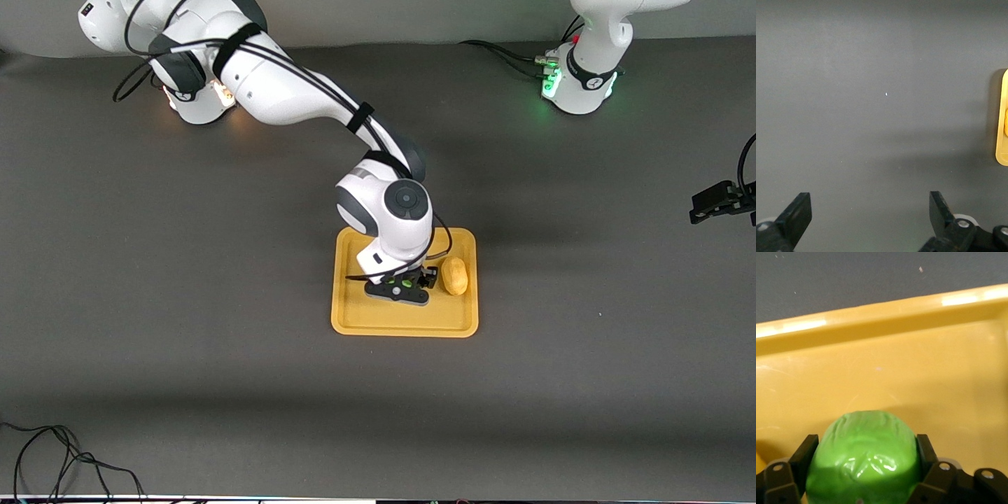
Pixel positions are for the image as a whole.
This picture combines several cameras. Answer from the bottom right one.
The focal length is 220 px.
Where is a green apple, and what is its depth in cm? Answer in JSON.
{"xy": [862, 456], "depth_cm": 11.7}
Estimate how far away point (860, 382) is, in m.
0.21
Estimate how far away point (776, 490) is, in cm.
8.9
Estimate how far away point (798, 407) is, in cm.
21.1
